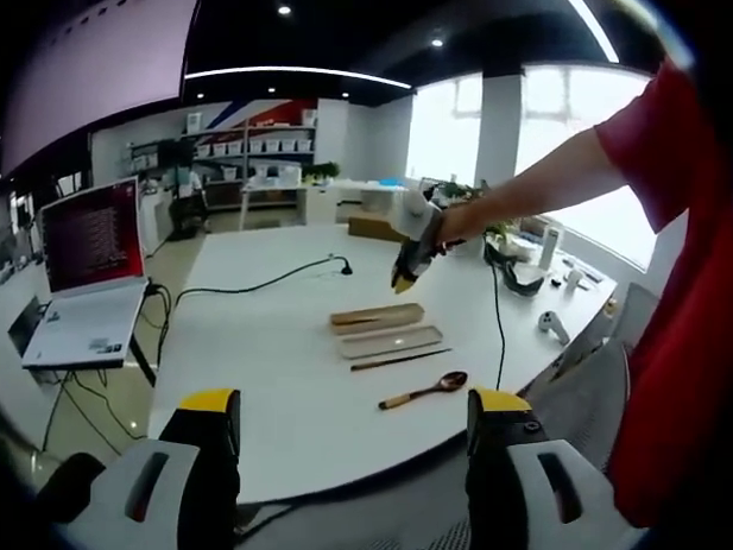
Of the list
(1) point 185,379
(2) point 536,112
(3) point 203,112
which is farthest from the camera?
(3) point 203,112

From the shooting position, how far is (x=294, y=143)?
5069 millimetres

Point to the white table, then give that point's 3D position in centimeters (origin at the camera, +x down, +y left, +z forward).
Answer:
(265, 346), at (14.9, 21.1, 48.1)

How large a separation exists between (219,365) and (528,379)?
0.65 m

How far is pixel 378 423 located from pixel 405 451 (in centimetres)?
6.7

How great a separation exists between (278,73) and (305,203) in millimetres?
3649

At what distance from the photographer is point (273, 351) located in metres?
0.47

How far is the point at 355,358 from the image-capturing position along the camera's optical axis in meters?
0.48

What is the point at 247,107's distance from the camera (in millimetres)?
4525

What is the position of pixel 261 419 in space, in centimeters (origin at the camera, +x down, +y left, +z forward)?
(23.0, 16.6, 32.7)

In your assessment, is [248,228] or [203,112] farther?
[203,112]

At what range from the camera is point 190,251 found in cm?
292.9

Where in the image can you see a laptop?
[89,270]

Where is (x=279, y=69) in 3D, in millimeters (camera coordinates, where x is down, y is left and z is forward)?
(-3535, 1478, 3040)

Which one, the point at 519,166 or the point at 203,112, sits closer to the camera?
the point at 519,166

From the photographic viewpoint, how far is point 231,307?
0.58 m

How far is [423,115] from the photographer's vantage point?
396.2 cm

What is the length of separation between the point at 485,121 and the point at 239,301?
352.8 centimetres

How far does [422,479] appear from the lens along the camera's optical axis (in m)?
0.27
